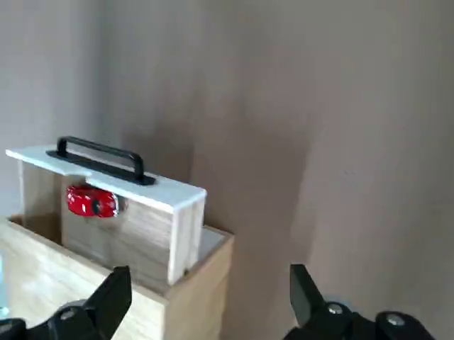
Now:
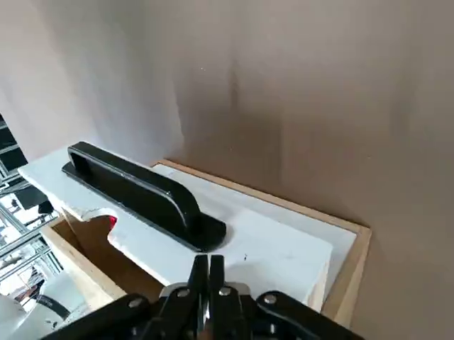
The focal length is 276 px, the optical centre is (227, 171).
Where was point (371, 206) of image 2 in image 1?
[234, 219]
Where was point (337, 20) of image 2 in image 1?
[219, 121]
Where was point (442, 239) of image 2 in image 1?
[265, 237]
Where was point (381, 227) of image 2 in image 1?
[239, 232]
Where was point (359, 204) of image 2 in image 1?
[228, 218]
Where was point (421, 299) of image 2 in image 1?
[260, 280]
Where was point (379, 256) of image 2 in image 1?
[239, 253]
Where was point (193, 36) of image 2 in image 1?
[145, 112]
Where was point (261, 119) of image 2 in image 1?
[179, 165]
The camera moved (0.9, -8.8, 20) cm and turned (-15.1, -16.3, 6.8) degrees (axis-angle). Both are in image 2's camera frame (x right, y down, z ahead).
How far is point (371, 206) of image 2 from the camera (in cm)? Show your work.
Match in image 1: (234, 219)
Lens distortion: small
Without the rotation = (234, 219) rotated by (15.1, 16.3, -6.8) degrees = (317, 140)
Disparity in y = 140 − 206 = -66 px
Pixels from centre = 140 − 171 = -31 px
Depth = (focal length × move down − pixels from centre × move ahead) / disparity = (276 × (-8.8) − (-31) × 20) / (-66) = (-2428.8 − (-620)) / (-66) = -1808.8 / (-66) = 27.4 cm
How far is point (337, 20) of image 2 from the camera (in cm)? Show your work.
Match in image 1: (219, 121)
Lens distortion: small
Without the rotation = (219, 121) rotated by (15.1, 16.3, -6.8) degrees = (291, 33)
Disparity in x = 291 − 337 = -46 px
Pixels from centre = 291 − 227 = 64 px
Depth = (focal length × move right − pixels from centre × move ahead) / disparity = (276 × 0.9 − 64 × 20) / (-46) = (248.4 − 1280) / (-46) = -1031.6 / (-46) = 22.4 cm
